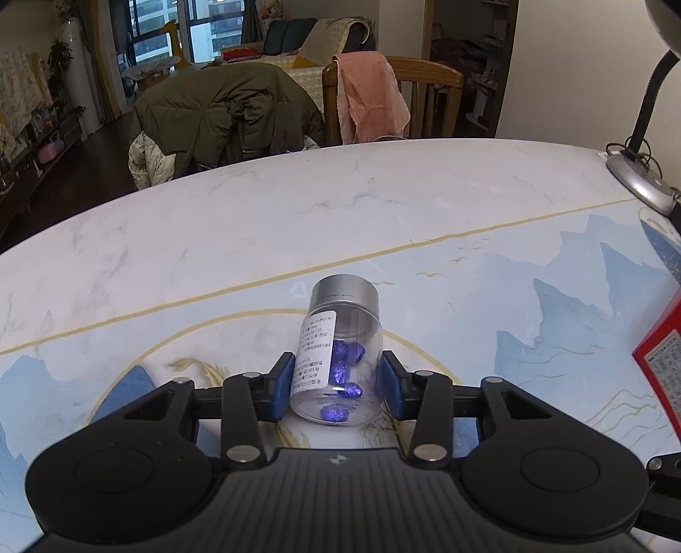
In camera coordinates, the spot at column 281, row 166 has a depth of 33 cm.
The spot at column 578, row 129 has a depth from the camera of 63 cm.
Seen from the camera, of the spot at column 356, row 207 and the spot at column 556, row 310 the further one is the spot at column 356, row 207.
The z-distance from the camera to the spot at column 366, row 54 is 74 cm.
